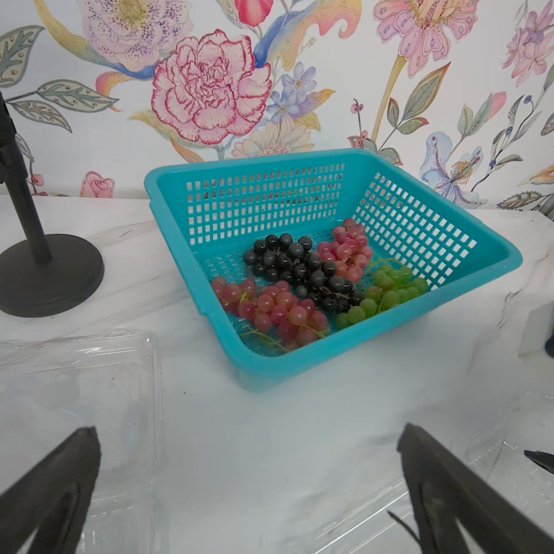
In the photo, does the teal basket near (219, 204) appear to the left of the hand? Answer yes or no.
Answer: yes
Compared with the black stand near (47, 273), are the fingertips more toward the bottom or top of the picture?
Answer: bottom
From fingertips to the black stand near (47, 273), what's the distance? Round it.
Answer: about 32 cm
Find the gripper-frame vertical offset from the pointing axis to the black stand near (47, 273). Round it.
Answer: down: 6 cm
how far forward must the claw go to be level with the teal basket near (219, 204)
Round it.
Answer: about 32 cm
